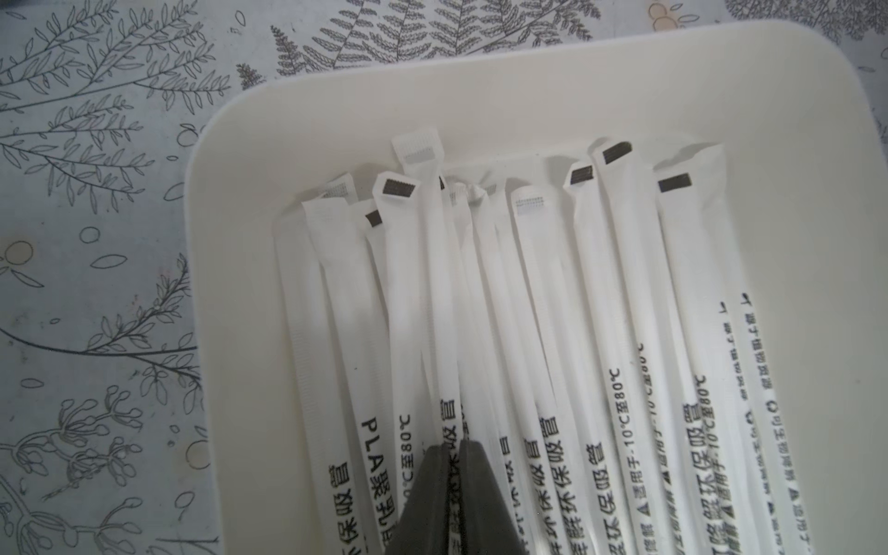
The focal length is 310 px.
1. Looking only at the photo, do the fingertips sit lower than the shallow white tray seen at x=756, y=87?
yes
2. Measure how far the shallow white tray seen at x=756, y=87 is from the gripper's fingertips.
6 in
